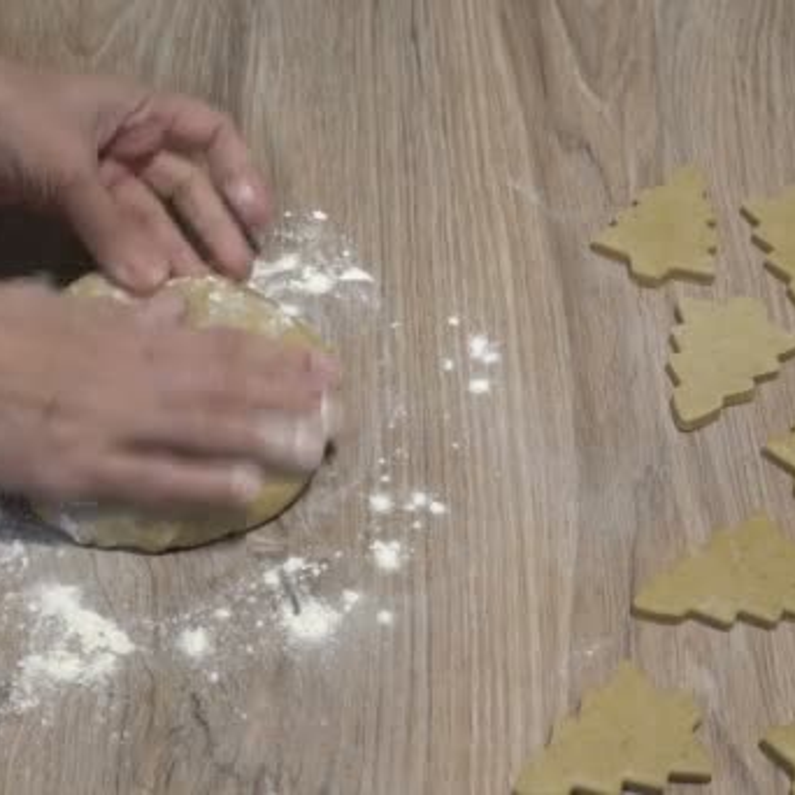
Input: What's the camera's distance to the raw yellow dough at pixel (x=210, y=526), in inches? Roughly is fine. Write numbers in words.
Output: thirty-one inches
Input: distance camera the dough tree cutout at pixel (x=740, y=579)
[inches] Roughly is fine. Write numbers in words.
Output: thirty-one inches
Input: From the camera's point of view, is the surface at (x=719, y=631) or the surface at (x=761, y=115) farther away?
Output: the surface at (x=761, y=115)
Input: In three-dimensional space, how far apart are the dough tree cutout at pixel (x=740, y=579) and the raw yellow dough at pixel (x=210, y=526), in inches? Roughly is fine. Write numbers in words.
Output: eight inches
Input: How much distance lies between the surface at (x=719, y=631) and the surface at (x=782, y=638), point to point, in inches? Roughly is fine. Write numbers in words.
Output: one inch
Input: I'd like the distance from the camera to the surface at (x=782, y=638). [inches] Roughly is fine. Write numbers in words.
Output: thirty-one inches
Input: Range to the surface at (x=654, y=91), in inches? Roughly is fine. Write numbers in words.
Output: thirty-six inches
